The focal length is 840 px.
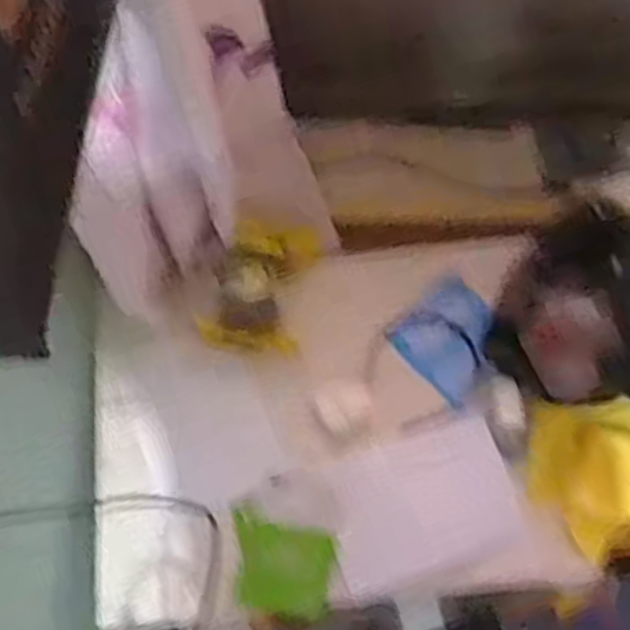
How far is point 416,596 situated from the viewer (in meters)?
0.915

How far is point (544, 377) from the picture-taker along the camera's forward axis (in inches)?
36.73

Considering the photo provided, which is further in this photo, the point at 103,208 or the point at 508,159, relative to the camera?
the point at 508,159

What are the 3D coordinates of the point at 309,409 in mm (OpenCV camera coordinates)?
(-6, 110, 981)

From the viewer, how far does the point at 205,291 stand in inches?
40.04

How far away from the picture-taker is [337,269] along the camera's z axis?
1.051 m

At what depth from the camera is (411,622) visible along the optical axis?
90.2 cm

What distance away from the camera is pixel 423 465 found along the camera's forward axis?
959 mm

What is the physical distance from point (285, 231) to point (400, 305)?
17.0cm

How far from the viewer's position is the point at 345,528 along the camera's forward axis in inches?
37.16

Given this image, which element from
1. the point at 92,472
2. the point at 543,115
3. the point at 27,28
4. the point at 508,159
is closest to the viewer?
the point at 27,28

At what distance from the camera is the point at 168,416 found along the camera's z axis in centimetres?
100.0

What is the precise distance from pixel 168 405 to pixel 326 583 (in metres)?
0.276

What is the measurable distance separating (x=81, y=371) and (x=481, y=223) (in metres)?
0.507

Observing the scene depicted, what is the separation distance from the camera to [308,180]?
1.035m

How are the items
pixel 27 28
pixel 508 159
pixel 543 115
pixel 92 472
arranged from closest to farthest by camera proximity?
1. pixel 27 28
2. pixel 543 115
3. pixel 92 472
4. pixel 508 159

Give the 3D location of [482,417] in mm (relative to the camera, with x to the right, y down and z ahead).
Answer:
(193, 118, 956)

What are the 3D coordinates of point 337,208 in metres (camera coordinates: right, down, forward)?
(0.028, -0.135, 1.051)

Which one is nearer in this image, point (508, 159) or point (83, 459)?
point (83, 459)

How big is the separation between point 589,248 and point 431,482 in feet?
1.051

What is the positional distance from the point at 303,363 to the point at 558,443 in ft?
1.021

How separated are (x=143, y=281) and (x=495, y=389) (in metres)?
0.419
